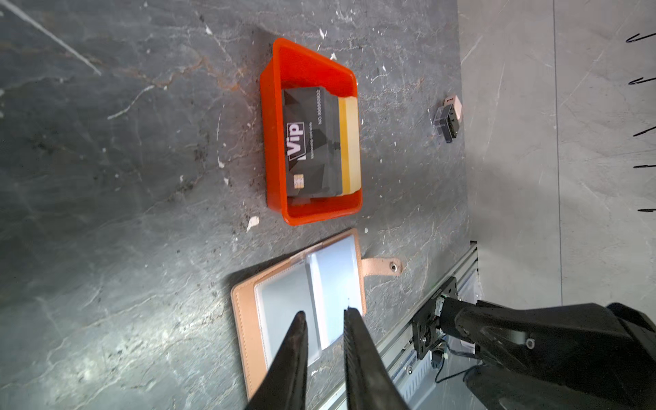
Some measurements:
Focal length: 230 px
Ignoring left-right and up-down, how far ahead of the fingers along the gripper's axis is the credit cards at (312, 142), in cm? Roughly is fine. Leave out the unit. 14
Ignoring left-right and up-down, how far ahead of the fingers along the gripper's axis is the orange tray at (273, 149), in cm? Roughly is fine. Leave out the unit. 11
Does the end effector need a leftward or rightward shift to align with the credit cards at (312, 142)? left
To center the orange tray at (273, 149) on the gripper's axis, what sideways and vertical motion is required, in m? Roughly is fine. 0.04 left and 0.04 up
